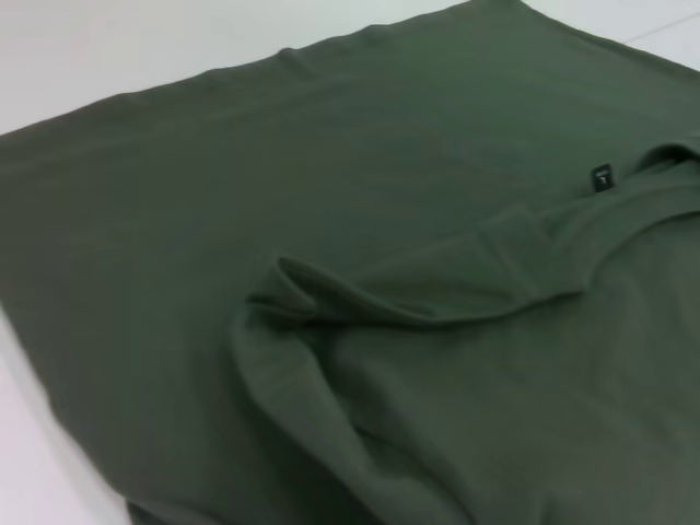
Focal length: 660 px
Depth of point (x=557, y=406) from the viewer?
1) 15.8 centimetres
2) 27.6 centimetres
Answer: 2)
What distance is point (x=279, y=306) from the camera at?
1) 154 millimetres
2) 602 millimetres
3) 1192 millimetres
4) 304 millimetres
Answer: 4)
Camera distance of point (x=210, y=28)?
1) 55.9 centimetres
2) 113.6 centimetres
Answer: 1)
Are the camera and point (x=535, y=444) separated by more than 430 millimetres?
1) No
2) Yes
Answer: 1)
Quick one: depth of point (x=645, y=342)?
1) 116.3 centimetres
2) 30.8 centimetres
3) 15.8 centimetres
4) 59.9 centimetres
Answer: 2)
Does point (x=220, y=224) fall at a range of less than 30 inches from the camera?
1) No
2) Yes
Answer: 2)
